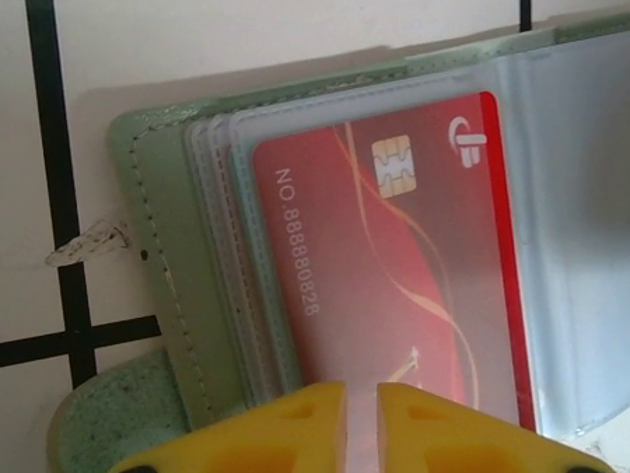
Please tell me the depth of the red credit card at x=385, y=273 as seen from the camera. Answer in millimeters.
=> It's roughly 107 millimeters from the lens.
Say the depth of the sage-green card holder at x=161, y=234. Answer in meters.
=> Estimated at 0.097 meters.
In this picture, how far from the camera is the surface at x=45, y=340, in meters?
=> Close to 0.094 meters.
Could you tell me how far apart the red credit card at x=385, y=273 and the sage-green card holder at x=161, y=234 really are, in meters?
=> Just about 0.042 meters.
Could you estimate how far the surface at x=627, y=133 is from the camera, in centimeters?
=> Close to 13.7 centimeters.
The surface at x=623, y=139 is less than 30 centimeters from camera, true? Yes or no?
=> Yes
